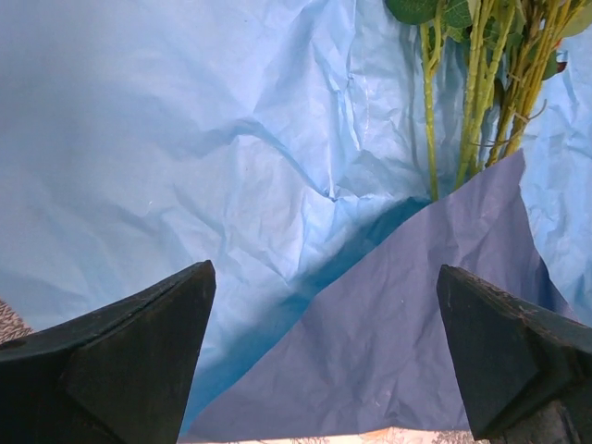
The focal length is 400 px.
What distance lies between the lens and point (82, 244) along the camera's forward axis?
0.224 m

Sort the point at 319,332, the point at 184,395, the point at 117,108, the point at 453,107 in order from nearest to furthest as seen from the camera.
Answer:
the point at 184,395, the point at 117,108, the point at 319,332, the point at 453,107

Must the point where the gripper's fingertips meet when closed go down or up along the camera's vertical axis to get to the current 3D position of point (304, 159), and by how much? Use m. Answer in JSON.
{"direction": "up", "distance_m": 0.059}

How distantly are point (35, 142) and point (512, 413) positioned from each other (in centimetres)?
24.0

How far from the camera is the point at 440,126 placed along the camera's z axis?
0.993ft

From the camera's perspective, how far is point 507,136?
0.980ft

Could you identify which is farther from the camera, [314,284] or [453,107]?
[453,107]

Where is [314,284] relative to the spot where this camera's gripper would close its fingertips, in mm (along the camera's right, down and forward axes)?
(1, 21, 114)

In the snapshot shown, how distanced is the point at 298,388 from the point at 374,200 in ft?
0.432

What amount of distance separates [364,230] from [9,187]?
0.664 ft

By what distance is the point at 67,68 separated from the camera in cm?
22.0

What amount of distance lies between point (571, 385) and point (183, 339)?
0.328 ft

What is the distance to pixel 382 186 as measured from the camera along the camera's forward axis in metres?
0.275

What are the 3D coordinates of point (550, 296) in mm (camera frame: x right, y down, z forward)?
(203, 59, 297)

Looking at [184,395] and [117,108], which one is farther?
[117,108]

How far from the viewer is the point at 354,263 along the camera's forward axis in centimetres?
27.2

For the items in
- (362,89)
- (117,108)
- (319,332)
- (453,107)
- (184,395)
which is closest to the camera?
(184,395)

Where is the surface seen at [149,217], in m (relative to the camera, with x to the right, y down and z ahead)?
(-0.083, -0.002, 0.235)

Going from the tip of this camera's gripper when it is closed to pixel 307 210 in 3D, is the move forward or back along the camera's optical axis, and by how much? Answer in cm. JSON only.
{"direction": "forward", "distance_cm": 10.4}

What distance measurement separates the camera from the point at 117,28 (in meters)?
0.228

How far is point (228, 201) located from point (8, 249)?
0.112m

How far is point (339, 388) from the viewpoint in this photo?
10.42 inches

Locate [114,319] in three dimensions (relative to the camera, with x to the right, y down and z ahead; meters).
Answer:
(-0.041, 0.022, 0.093)

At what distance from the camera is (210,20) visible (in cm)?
24.4

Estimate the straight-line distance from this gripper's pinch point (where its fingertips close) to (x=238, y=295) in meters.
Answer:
0.119

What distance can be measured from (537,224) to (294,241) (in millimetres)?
247
